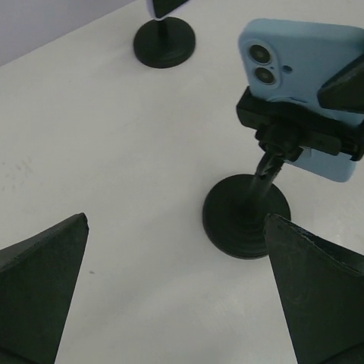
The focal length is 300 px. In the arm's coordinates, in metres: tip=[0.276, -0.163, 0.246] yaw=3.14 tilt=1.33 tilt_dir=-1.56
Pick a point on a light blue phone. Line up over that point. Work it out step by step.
Light blue phone: at (298, 62)
Spot straight below the gripper: (193, 284)
Error right in the picture ≈ 0.071 m
Error up in the picture ≈ 0.084 m
Picture right, in the arm's axes = (cos(yaw), sin(yaw)) = (cos(3.14), sin(3.14)) = (-1.000, 0.002)
Picture up, in the arm's axes = (-sin(yaw), cos(yaw)) = (-0.002, -1.000)
Move = error right × picture right + error up × picture up = 0.071 × (-1.000, 0.002) + 0.084 × (-0.002, -1.000) = (-0.071, -0.084) m
Target = tip + move = (0.276, -0.163) + (-0.071, -0.084) = (0.205, -0.247) m
Distance to move = √((-0.071)² + (-0.084)²) = 0.110 m
Already lined up (within 0.02 m)? 0.110 ≥ 0.02, so no
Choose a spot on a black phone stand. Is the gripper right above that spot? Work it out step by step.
Black phone stand: at (246, 216)
Spot straight below the gripper: (193, 284)
Error right in the picture ≈ 0.069 m
Error up in the picture ≈ 0.078 m
Picture right, in the arm's axes = (cos(yaw), sin(yaw)) = (cos(3.14), sin(3.14)) = (-1.000, 0.002)
Picture up, in the arm's axes = (-sin(yaw), cos(yaw)) = (-0.002, -1.000)
Move = error right × picture right + error up × picture up = 0.069 × (-1.000, 0.002) + 0.078 × (-0.002, -1.000) = (-0.069, -0.078) m
Target = tip + move = (0.276, -0.163) + (-0.069, -0.078) = (0.207, -0.241) m
Distance to move = √((-0.069)² + (-0.078)²) = 0.104 m
Lined up (within 0.02 m)? 0.104 ≥ 0.02, so no
